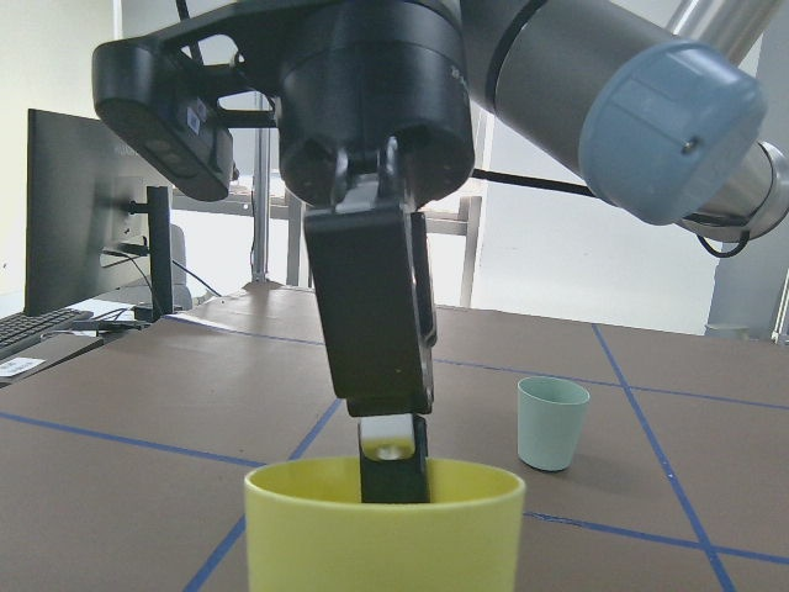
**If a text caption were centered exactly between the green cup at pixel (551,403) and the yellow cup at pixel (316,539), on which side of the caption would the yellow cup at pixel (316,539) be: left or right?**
left

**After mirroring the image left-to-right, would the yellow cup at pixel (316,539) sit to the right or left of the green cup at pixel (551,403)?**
right

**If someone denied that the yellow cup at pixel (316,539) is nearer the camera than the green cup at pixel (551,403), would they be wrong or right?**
wrong

